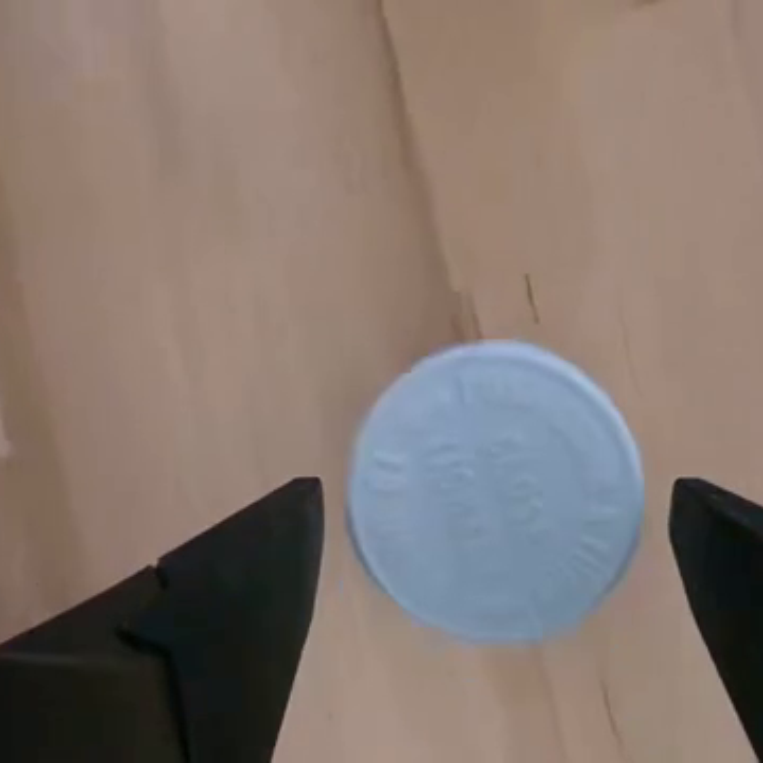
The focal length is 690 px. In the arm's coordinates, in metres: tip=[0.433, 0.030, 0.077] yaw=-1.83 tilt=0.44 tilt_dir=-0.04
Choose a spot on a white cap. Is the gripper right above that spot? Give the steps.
White cap: pixel (497, 492)
Spot straight below the gripper: (506, 501)
Offset right in the picture ≈ -0.001 m
Offset up in the picture ≈ 0.002 m
Picture right, in the arm's axes = (cos(yaw), sin(yaw)) = (cos(-1.83), sin(-1.83)) = (-0.256, -0.967)
Picture up, in the arm's axes = (-sin(yaw), cos(yaw)) = (0.967, -0.256)
Move = offset right * picture right + offset up * picture up = -0.001 * (-0.256, -0.967) + 0.002 * (0.967, -0.256) = (0.002, 0.000) m
Goal = tip + move = (0.433, 0.030) + (0.002, 0.000) = (0.435, 0.030) m
Length of the move = sqrt(0.002^2 + 0.000^2) = 0.002 m
Lined up (within 0.02 m)? 0.002 < 0.02, so yes
